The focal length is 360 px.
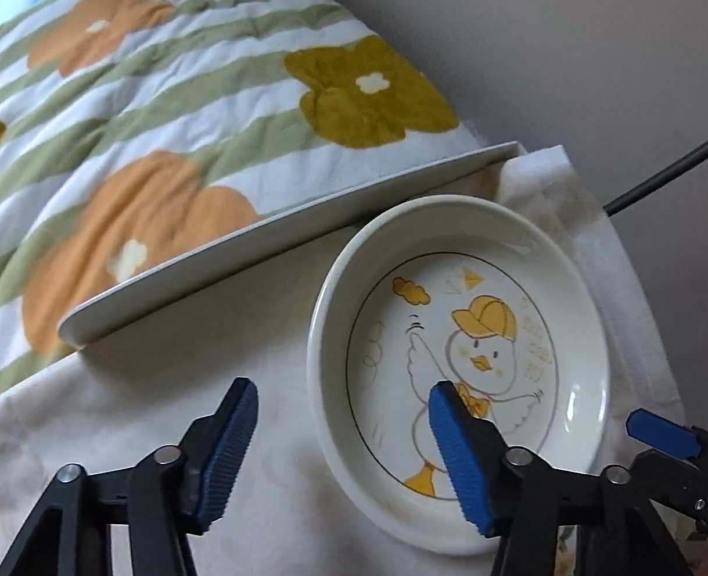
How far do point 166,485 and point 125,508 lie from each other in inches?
0.56

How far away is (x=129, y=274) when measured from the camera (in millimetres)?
301

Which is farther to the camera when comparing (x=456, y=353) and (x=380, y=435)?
(x=456, y=353)

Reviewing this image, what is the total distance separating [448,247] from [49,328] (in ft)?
1.185

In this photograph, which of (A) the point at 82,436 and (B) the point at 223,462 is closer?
(B) the point at 223,462

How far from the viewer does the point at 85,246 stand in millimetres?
295

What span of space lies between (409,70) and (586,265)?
462mm

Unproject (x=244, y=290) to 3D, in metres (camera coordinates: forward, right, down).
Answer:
(0.145, -0.045, 0.001)

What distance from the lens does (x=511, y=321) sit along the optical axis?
185 mm

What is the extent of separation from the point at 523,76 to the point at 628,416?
550mm

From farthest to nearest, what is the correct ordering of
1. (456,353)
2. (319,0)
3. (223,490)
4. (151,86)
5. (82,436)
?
(319,0), (151,86), (456,353), (82,436), (223,490)

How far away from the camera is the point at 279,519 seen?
12.4 cm

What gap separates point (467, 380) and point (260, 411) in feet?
0.324

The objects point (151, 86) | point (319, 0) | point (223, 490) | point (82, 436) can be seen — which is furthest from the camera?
point (319, 0)

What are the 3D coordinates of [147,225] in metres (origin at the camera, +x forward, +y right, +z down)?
(0.323, -0.212, -0.065)

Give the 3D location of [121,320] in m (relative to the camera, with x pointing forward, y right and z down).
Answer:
(0.124, -0.095, 0.013)

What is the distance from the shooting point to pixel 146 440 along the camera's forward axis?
0.389 ft

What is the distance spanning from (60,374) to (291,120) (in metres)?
0.391

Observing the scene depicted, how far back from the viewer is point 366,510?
0.375ft

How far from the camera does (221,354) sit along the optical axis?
138 mm

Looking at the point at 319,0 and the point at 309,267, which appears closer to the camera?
the point at 309,267

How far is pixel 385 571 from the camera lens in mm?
127

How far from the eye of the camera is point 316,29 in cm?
49.8
